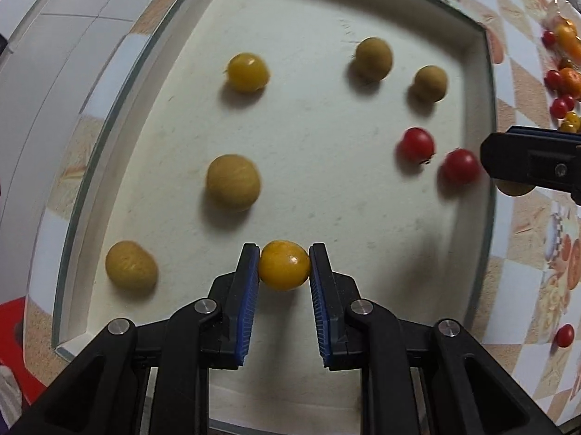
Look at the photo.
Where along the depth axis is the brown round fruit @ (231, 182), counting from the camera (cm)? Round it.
Its depth is about 13 cm.
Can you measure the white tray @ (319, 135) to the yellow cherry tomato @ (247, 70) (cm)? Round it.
roughly 5 cm
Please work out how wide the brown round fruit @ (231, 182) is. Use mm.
About 25 mm across.
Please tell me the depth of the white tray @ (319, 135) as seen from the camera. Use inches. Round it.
6 in from the camera.
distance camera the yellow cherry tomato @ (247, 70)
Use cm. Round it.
It's about 14 cm away.
